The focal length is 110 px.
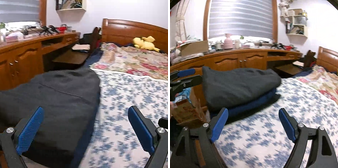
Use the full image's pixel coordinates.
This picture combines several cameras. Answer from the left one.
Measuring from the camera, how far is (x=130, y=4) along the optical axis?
4.794 feet

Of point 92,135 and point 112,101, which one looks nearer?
point 92,135

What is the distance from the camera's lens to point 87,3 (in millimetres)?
1633

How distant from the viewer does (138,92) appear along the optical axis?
540 mm

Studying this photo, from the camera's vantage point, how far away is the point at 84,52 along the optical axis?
1467 mm

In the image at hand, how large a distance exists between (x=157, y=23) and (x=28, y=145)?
2.255 meters

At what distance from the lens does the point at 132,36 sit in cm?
163.8

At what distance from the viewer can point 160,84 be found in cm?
63.2

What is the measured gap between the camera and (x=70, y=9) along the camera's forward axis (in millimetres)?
1590

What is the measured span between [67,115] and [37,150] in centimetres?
9.4

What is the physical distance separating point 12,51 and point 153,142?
2.718 feet

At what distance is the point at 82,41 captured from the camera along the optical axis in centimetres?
174.7

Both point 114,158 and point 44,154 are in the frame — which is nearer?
point 44,154

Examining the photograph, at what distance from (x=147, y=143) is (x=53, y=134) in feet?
0.494

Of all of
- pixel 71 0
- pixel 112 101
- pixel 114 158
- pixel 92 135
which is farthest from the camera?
pixel 71 0

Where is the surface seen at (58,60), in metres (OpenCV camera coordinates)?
(-0.304, -0.273, 1.289)

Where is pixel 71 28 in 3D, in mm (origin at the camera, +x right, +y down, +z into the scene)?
(-249, -1056, 1917)
